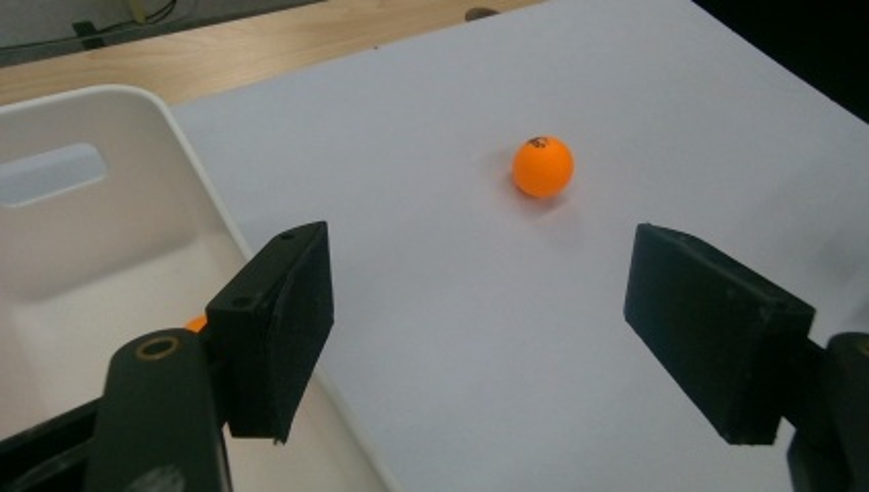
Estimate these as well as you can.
<question>The ball at [544, 165] or the bin at [93, 124]: which one is nearer the camera?</question>
<answer>The bin</answer>
<question>With the gripper opened to 0.8 inches, will the ball at [544, 165] fit between the fingers?</question>
<answer>No</answer>
